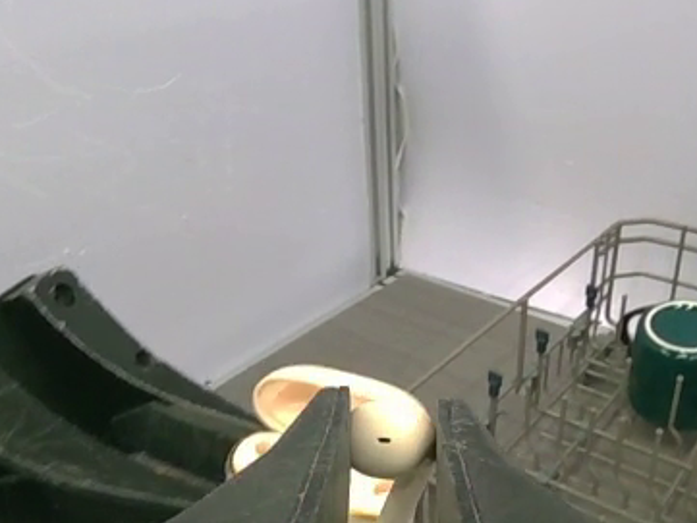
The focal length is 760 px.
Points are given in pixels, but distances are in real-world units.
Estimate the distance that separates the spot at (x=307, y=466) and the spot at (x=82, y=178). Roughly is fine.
Approximately 0.66m.
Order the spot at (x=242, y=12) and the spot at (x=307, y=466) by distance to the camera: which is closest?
The spot at (x=307, y=466).
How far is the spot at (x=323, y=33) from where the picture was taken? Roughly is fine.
Approximately 0.88m.
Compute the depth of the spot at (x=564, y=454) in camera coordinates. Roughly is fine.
Approximately 0.63m.
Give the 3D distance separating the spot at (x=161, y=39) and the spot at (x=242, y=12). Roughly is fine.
Approximately 0.10m.
